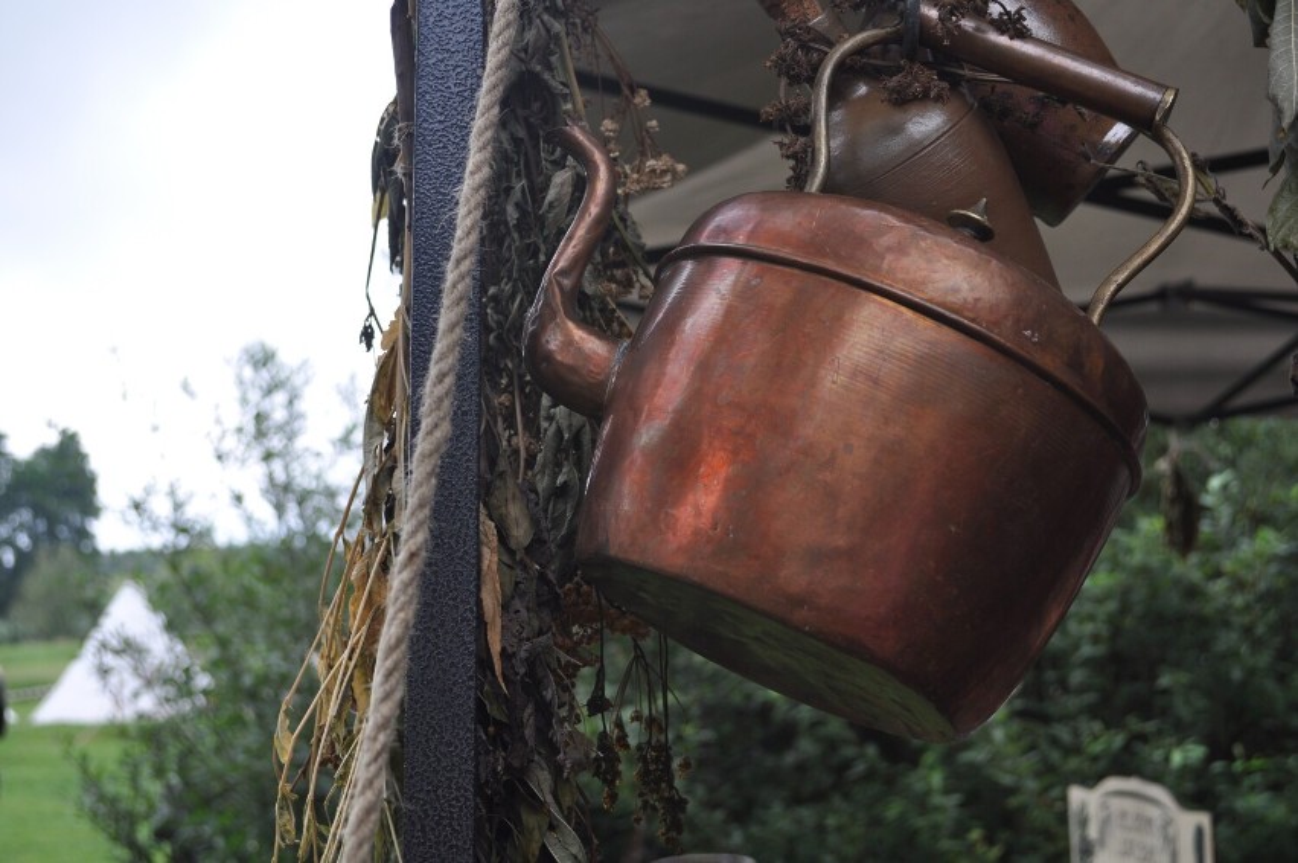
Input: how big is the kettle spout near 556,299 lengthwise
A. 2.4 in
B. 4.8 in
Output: B. 4.8 in
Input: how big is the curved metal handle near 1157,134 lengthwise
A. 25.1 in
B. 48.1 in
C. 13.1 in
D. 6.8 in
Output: D. 6.8 in
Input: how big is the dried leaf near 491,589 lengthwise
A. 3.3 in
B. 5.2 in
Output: A. 3.3 in
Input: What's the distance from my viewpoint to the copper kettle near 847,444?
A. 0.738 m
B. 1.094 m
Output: A. 0.738 m
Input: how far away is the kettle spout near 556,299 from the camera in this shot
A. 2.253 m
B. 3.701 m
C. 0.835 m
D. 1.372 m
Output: C. 0.835 m
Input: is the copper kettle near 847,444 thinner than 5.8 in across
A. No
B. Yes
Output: A. No
